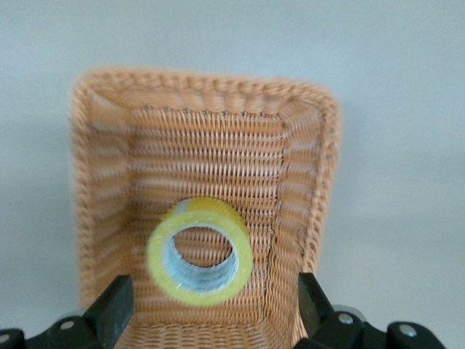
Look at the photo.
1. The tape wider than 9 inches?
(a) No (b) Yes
a
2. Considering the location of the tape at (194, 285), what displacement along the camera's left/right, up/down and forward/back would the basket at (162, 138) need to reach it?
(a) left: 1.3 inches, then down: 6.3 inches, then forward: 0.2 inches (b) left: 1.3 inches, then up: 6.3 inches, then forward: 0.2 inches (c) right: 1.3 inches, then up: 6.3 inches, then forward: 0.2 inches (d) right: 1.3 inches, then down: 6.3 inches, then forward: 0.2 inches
d
